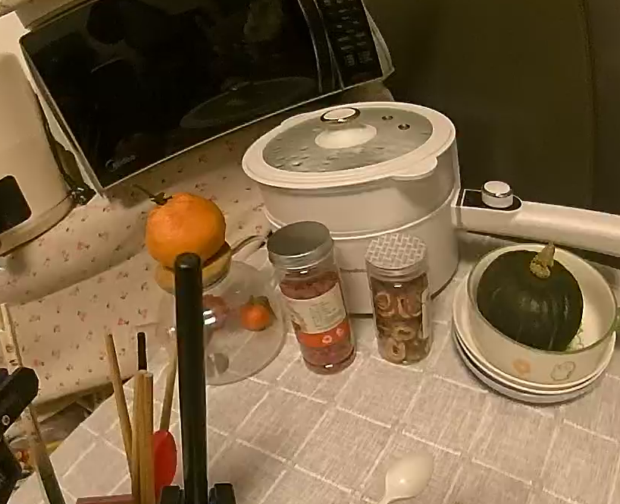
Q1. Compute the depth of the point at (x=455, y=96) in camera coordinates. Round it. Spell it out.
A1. Eighty-one centimetres

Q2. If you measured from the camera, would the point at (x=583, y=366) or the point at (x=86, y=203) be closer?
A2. The point at (x=583, y=366)

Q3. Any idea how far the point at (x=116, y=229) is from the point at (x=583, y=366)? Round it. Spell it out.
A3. Sixty centimetres

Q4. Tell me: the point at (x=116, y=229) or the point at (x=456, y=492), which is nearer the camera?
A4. The point at (x=456, y=492)

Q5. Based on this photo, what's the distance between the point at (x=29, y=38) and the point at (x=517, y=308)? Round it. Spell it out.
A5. Fifty-eight centimetres

